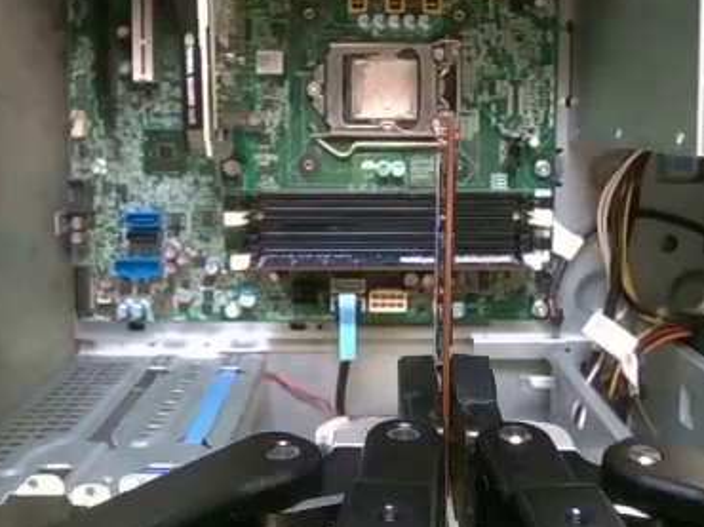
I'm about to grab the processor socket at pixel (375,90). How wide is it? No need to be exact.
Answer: My estimate is 5 cm.
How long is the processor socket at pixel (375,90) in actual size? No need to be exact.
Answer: Somewhere around 7 cm.
